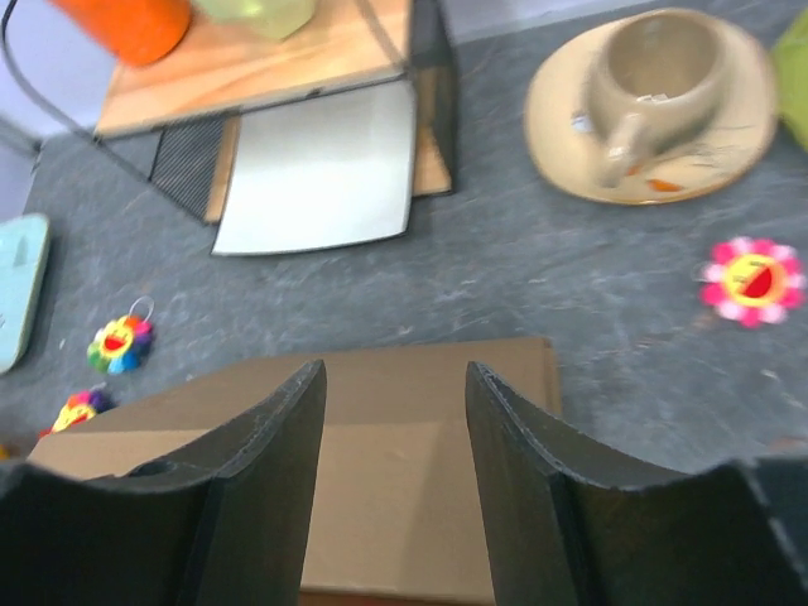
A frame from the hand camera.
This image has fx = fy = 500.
Toward which side of the frame must the box at (397, 520) be moved to get to the flower toy at (753, 277)? Say left or right. Answer: Right
What camera-frame translation would place the box at (397, 520) exactly where the mug at (654, 85) is (left/right, up/down, forward/back)? Answer: Right: 20.2 centimeters; up: 24.9 centimeters; forward: 21.4 centimeters
Down or up: in the picture, where is the box at (397, 520) compared with the flower toy at (753, 277)? Answer: Down
